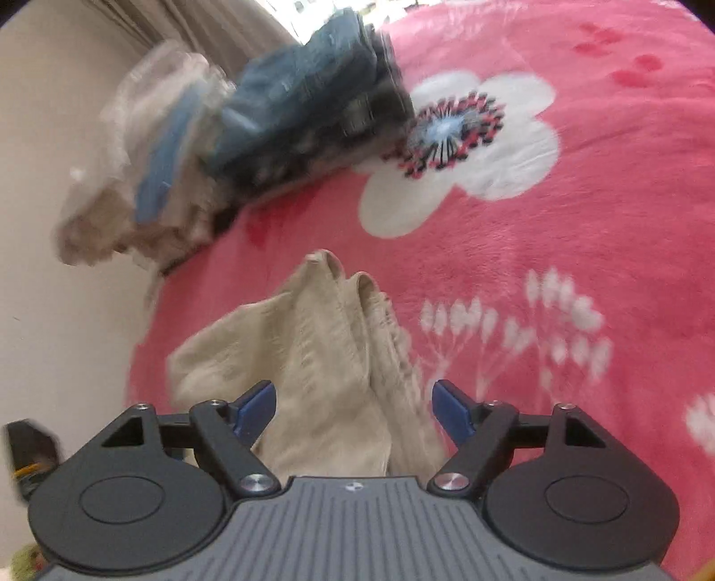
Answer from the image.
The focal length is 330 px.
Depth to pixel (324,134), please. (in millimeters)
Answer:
313 millimeters.
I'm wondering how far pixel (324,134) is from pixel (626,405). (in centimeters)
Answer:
34.4 centimeters.
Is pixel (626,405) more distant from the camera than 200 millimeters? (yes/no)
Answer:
No.
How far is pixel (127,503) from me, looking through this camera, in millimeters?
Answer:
43 millimeters.
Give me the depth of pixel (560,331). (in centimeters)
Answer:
16.6 centimeters.
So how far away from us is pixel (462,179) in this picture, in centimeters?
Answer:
25.0 centimeters.
